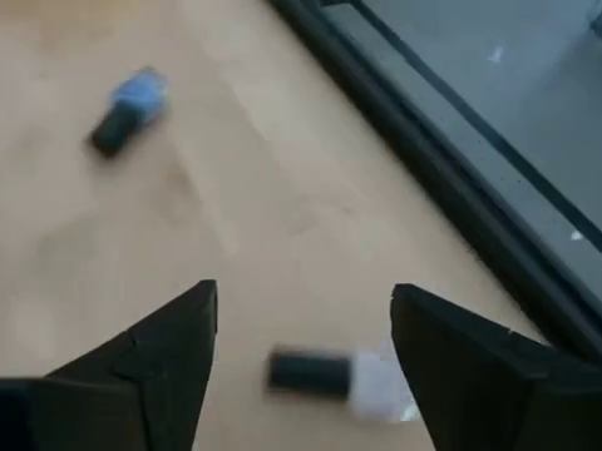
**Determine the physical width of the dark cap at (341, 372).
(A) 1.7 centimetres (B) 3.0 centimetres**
A

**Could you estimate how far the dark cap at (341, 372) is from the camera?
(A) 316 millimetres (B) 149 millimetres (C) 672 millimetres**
B

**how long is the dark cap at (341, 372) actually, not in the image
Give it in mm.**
31 millimetres

